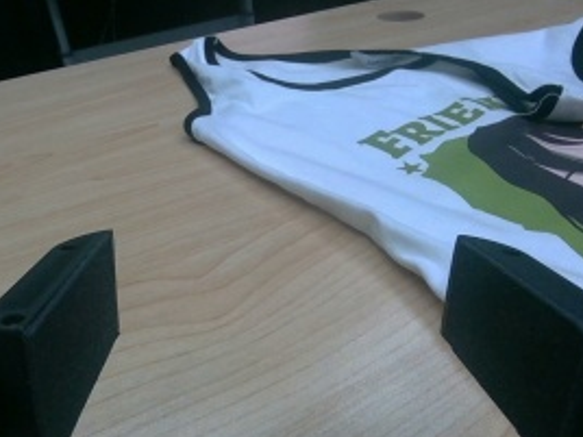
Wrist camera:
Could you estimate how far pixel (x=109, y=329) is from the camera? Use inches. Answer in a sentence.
In this image, the depth of pixel (x=109, y=329) is roughly 3.7 inches.
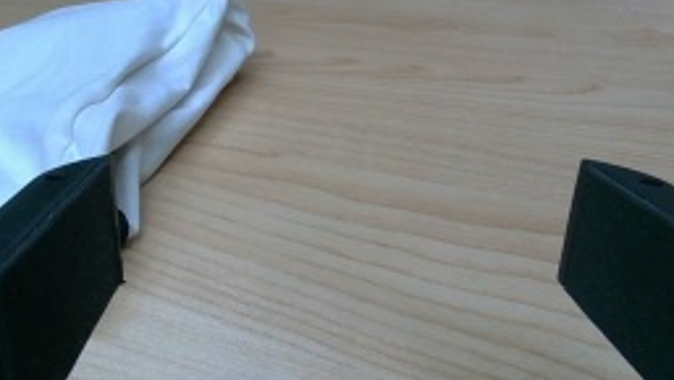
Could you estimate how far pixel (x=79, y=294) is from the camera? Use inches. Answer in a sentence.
In this image, the depth of pixel (x=79, y=294) is roughly 3.2 inches.
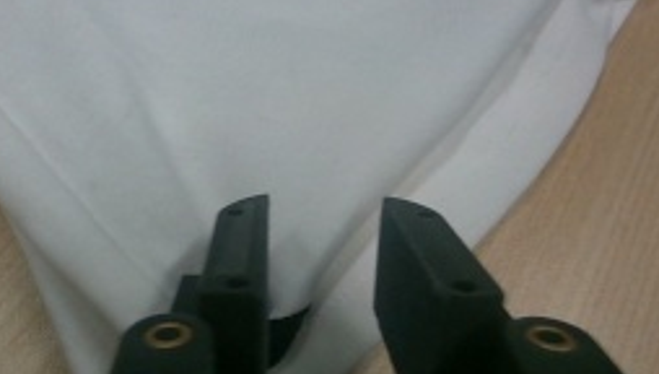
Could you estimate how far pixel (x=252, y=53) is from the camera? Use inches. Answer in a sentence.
In this image, the depth of pixel (x=252, y=53) is roughly 5.4 inches.
